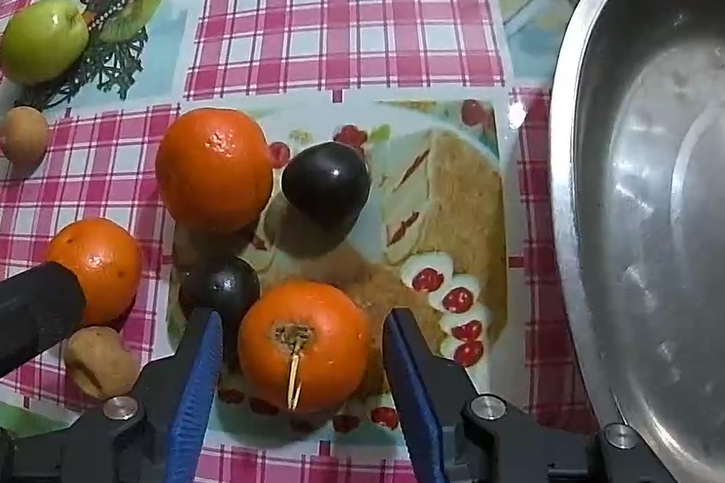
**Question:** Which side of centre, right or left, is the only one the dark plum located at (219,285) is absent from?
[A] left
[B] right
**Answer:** B

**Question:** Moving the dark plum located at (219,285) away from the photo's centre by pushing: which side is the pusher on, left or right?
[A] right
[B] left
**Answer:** A

